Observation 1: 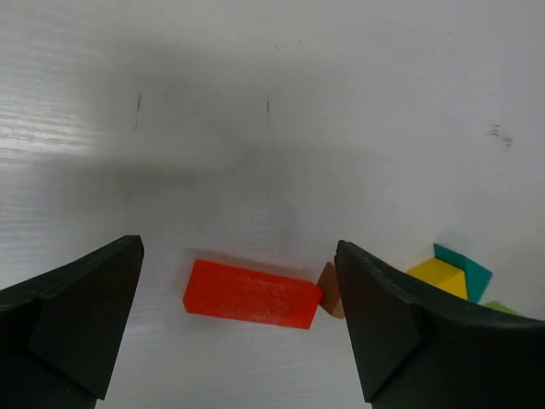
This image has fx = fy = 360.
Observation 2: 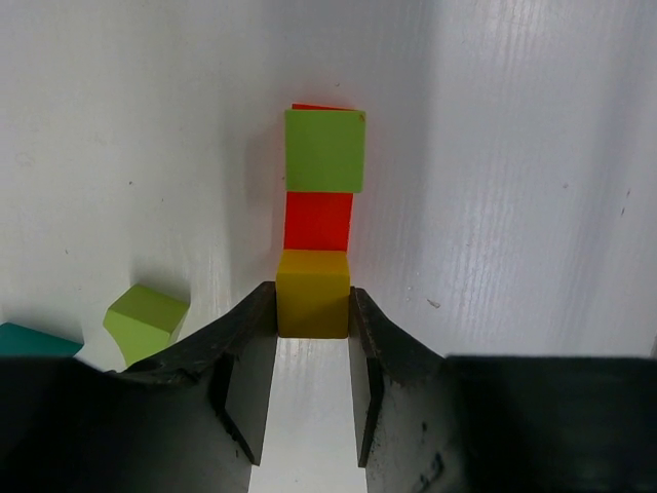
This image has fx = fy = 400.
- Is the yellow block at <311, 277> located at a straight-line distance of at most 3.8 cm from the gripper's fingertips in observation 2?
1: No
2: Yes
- 2
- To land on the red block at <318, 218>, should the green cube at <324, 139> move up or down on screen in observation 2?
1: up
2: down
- 2
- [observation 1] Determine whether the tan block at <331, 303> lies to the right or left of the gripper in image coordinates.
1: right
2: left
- 1
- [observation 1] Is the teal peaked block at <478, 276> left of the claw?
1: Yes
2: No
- 2
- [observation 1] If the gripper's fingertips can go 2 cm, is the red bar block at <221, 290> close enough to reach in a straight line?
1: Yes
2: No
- 2
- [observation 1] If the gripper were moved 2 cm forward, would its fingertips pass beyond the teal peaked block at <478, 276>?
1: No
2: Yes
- 1
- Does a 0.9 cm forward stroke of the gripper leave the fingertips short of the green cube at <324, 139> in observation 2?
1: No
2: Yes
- 2
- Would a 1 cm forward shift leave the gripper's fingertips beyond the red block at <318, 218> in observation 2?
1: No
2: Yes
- 1
